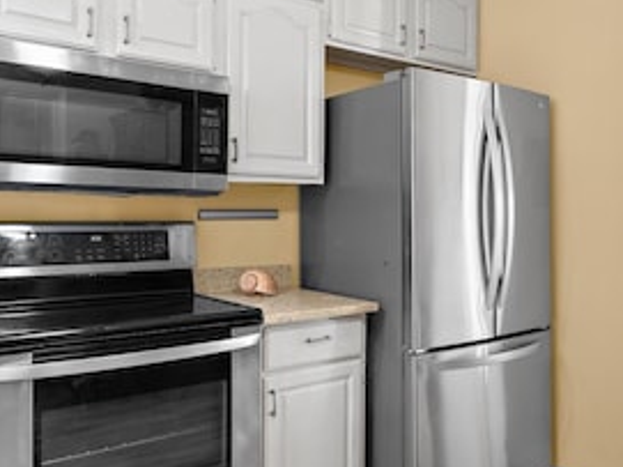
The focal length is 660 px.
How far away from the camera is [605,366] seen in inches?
110

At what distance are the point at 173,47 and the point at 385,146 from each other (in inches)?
34.2

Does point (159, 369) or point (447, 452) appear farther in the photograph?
point (447, 452)

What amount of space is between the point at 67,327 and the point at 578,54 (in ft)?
7.76

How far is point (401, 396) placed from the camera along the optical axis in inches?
105

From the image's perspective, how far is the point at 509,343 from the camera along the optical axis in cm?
284

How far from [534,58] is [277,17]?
1.27 m

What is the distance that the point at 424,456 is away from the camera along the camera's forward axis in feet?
8.63

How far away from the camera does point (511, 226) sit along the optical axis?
112 inches

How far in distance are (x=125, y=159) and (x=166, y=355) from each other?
0.71 metres

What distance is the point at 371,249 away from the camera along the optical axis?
2.82m

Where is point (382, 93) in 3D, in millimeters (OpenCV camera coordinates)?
(311, -585, 2748)

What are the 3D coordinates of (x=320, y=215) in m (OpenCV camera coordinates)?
(0.07, -0.09, 3.14)

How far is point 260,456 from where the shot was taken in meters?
2.46

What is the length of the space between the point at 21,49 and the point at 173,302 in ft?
3.27

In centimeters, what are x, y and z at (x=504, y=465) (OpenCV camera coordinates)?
(86, 104, 282)

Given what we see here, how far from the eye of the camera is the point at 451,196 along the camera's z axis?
8.85 feet

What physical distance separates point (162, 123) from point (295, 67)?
0.63 m

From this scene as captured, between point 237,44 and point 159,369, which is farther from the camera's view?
point 237,44

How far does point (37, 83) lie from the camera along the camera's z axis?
2379mm

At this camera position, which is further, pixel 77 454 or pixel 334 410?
pixel 334 410
